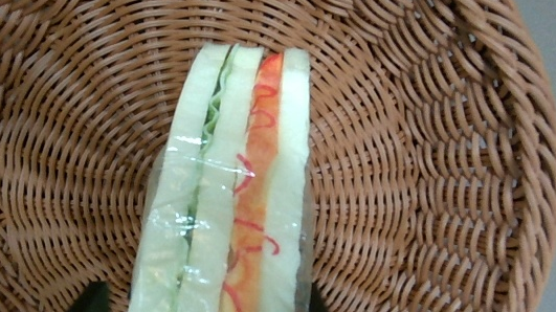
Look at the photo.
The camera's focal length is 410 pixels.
The gripper stays where it is. In which sideways direction in the picture should the basket near [442, 119] be moved to line up with it? Answer in JSON.
Answer:
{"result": "left"}
Getting the sandwich near [224, 255] to the basket near [442, 119] means moving it which way on screen, right or left? Answer in JSON.
Answer:
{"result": "right"}
Quick one: in the image, is the sandwich near [224, 255] down or up from the basket near [442, 119]? Answer in JSON.
Answer:
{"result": "down"}
